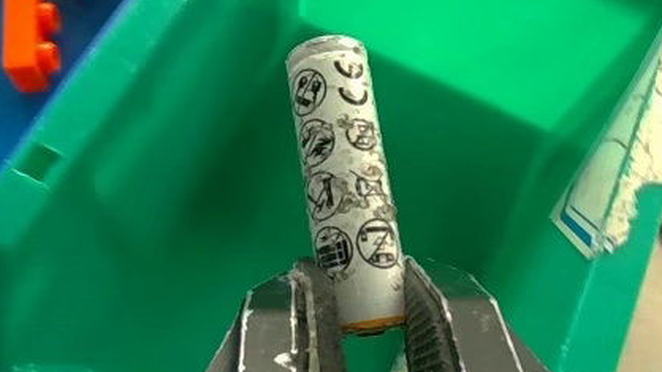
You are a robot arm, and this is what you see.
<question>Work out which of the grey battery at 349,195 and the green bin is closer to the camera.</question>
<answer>grey battery</answer>
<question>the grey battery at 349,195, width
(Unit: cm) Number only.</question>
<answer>1.3</answer>
